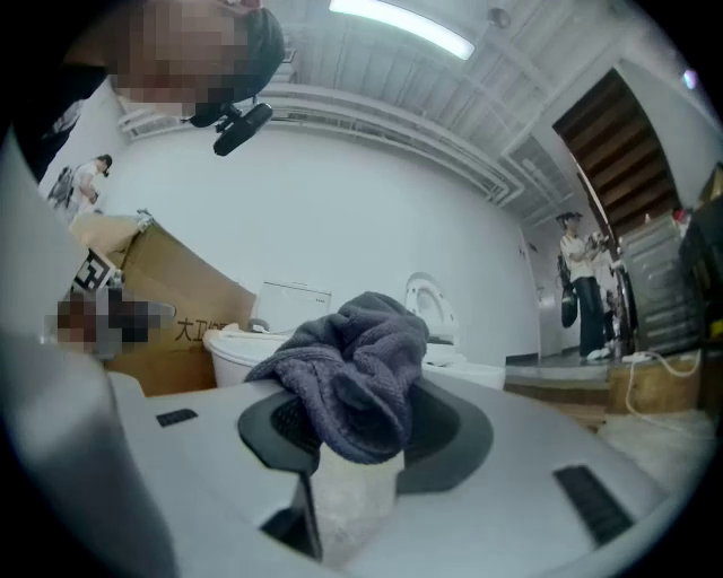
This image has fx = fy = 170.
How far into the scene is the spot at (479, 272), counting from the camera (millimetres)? 1504mm
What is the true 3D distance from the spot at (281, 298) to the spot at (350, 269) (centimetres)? 51.3cm
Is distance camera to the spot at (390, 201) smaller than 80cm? No
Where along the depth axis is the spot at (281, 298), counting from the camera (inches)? 30.9in
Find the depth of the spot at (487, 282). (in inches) 59.1in
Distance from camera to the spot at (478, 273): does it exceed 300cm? No
